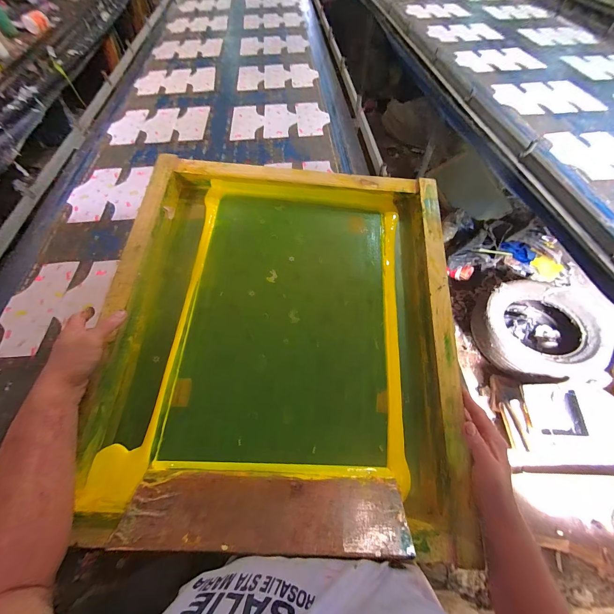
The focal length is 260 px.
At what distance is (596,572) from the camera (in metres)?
1.18

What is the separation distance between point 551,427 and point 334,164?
156.3 centimetres

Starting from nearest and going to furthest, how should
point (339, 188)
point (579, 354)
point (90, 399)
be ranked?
point (90, 399) → point (339, 188) → point (579, 354)

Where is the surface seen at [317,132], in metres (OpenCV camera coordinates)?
(0.046, -0.792, 1.198)

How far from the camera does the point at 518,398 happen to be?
1367 mm

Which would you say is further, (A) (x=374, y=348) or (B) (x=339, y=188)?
(B) (x=339, y=188)

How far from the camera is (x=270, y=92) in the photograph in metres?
1.46

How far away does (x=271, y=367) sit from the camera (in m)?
0.49

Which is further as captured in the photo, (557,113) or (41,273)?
(557,113)

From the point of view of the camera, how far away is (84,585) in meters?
0.30

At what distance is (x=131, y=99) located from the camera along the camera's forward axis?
4.806 feet

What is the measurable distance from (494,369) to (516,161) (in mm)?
1067

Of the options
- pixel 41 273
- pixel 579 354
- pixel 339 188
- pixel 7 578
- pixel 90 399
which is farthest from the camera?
pixel 579 354

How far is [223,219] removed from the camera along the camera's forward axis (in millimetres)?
602

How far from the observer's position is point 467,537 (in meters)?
0.38

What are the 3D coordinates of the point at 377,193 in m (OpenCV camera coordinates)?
(0.162, -0.261, 0.607)

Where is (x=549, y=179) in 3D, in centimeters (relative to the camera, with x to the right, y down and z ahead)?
(87.9, -46.4, 95.6)

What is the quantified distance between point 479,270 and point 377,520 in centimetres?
196.8

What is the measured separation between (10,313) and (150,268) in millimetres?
596

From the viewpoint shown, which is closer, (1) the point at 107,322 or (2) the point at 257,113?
(1) the point at 107,322

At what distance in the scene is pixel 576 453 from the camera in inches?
45.78

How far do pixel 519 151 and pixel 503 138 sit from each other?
0.13 m

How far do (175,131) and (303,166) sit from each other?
70.2 centimetres
